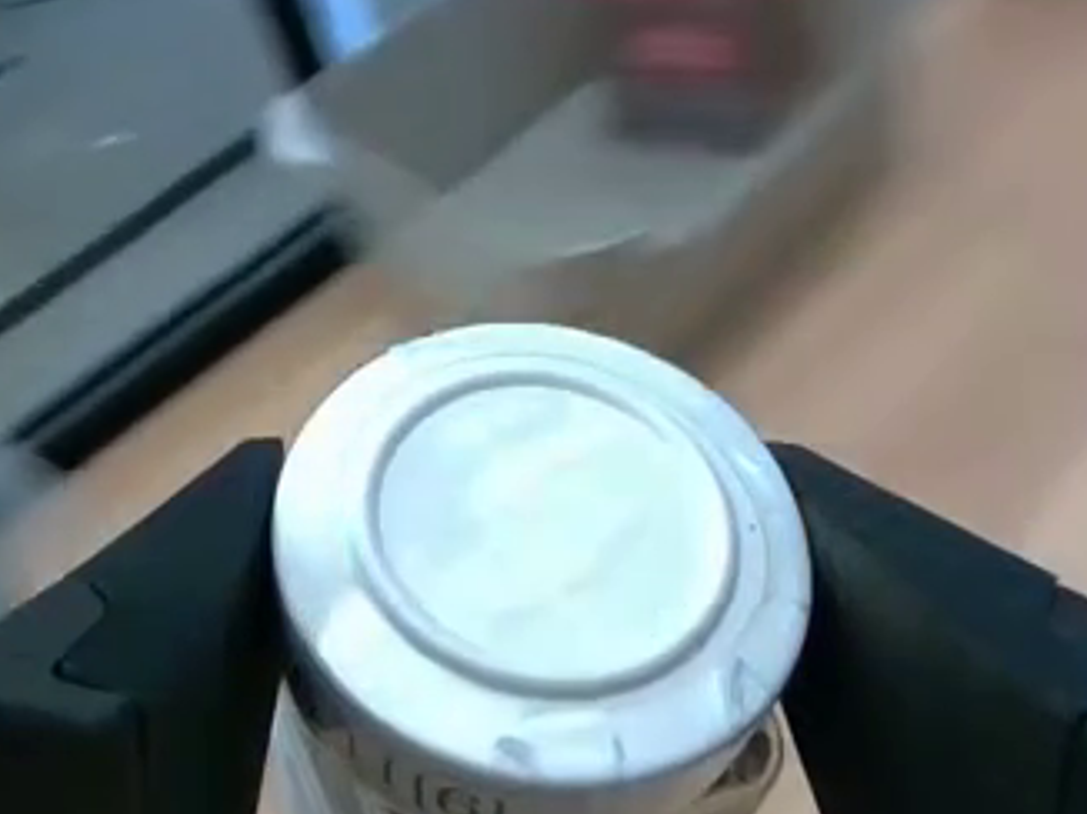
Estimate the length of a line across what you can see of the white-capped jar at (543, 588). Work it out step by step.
Actual span ≈ 4.1 cm
Endpoints: (281, 588), (808, 588)
Apparent span = 808 − 281 = 527 px
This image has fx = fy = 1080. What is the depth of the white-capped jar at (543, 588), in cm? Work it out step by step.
Distance from the camera = focal length × actual span / apparent span = 1080 × 4.1 / 527 = 8.4 cm
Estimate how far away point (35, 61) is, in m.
2.317
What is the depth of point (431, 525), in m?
0.087
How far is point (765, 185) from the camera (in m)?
0.335
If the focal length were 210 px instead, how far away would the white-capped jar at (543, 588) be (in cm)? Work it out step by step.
Distance from the camera = focal length × actual span / apparent span = 210 × 4.1 / 527 = 1.6 cm
